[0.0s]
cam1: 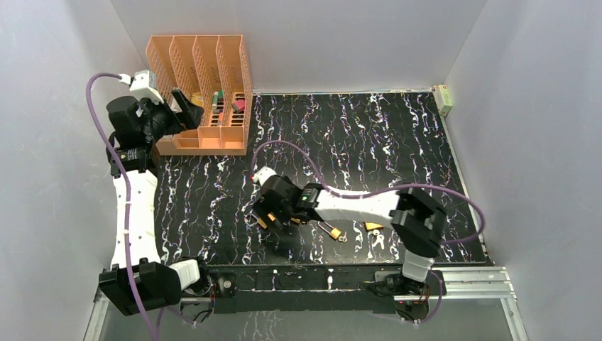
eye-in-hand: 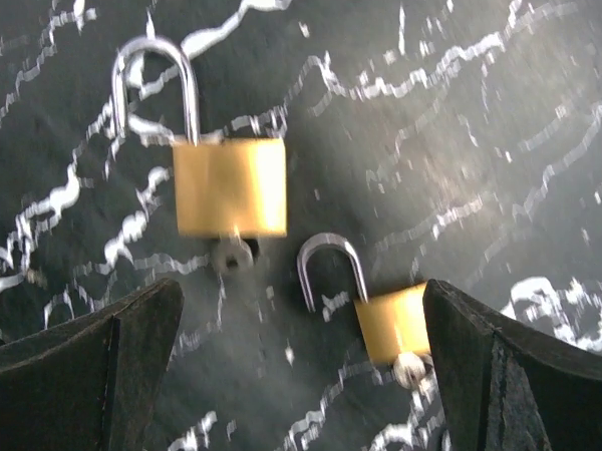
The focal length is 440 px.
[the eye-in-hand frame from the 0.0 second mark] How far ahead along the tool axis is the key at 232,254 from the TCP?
Approximately 44 mm.

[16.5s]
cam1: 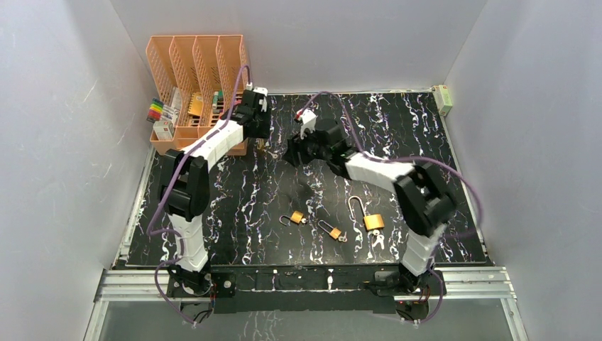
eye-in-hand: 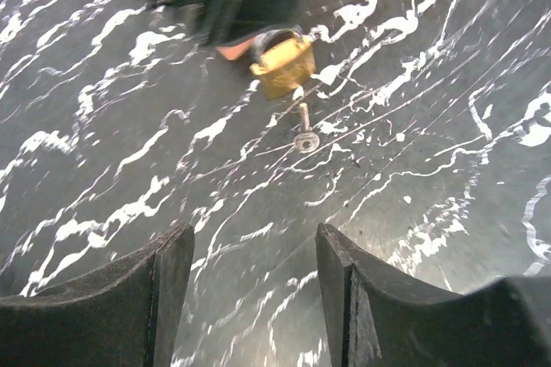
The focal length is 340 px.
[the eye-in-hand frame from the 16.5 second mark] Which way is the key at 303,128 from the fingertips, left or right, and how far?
Something like 36 mm to the right.

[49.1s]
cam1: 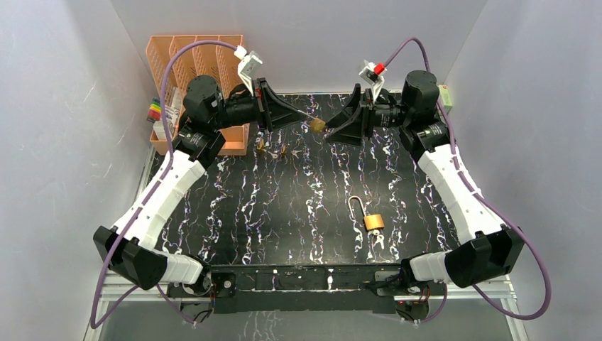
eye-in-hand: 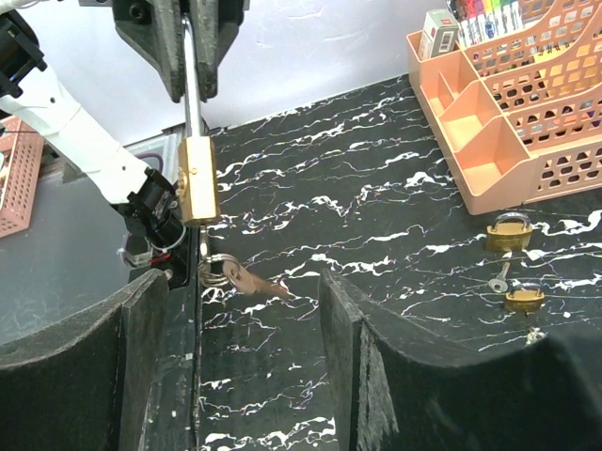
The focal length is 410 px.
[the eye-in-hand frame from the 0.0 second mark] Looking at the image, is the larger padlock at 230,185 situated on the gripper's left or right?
Left!

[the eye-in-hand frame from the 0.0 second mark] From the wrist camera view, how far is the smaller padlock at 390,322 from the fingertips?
68 mm.

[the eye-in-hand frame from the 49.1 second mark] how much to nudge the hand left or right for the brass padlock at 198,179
It's 12 mm to the left.

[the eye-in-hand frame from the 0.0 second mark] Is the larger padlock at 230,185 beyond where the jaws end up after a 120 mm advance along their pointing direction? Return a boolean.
False

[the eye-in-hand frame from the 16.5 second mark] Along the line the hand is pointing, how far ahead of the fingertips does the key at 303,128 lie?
Approx. 134 mm.

